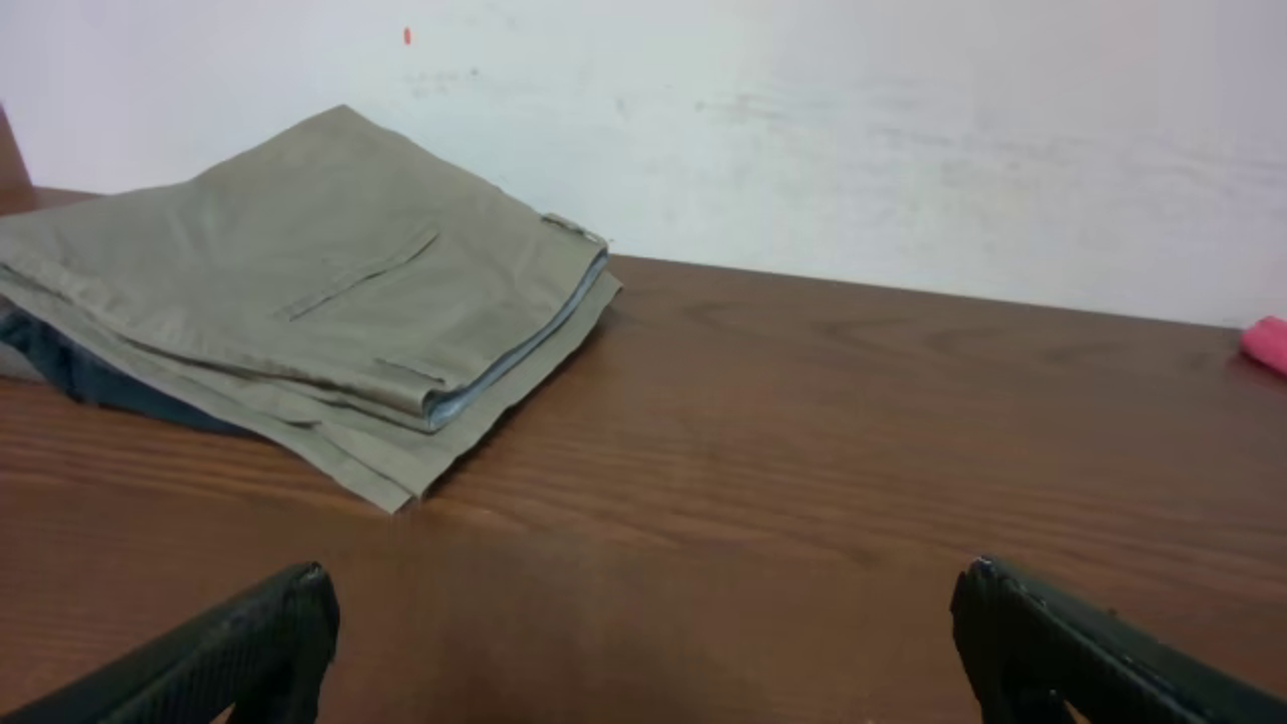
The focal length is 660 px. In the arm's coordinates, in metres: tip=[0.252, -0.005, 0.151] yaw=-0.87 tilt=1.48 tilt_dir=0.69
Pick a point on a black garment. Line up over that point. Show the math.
Black garment: pixel (73, 371)
Where the gripper would land: below the picture
Error right in the picture ≈ -0.290 m
Error up in the picture ≈ 0.227 m
Picture right, in the arm's axes = (cos(yaw), sin(yaw)) = (cos(-0.87), sin(-0.87)) = (0.645, -0.764)
Picture up, in the arm's axes = (-sin(yaw), cos(yaw)) = (0.764, 0.645)
Move = error right × picture right + error up × picture up = -0.290 × (0.645, -0.764) + 0.227 × (0.764, 0.645) = (-0.014, 0.368) m
New position = tip + move = (0.252, -0.005) + (-0.014, 0.368) = (0.238, 0.363) m
Distance to move = √((-0.014)² + 0.368²) = 0.368 m
Already lined up (within 0.02 m)? 0.368 ≥ 0.02, so no
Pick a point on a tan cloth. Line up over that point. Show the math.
Tan cloth: pixel (306, 288)
Where the gripper would land: below the picture
Error right in the picture ≈ -0.192 m
Error up in the picture ≈ 0.289 m
Picture right, in the arm's axes = (cos(yaw), sin(yaw)) = (cos(-0.87), sin(-0.87)) = (0.645, -0.764)
Picture up, in the arm's axes = (-sin(yaw), cos(yaw)) = (0.764, 0.645)
Move = error right × picture right + error up × picture up = -0.192 × (0.645, -0.764) + 0.289 × (0.764, 0.645) = (0.097, 0.333) m
New position = tip + move = (0.252, -0.005) + (0.097, 0.333) = (0.349, 0.328) m
Distance to move = √(0.097² + 0.333²) = 0.347 m
Already lined up (within 0.02 m)? 0.347 ≥ 0.02, so no
